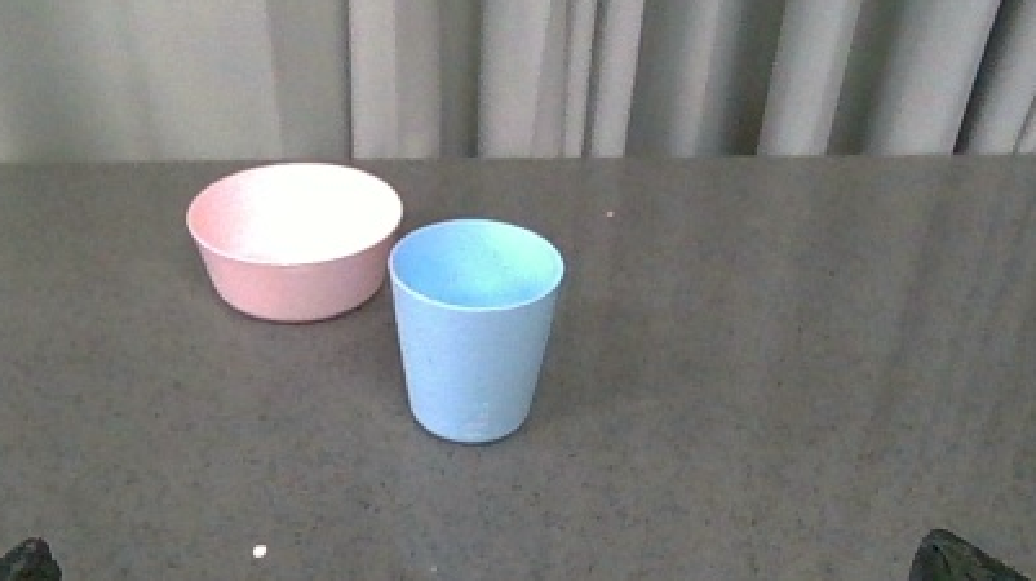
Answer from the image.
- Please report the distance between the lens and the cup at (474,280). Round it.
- 50 centimetres or so.
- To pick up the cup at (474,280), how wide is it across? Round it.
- That'd be about 7 centimetres.
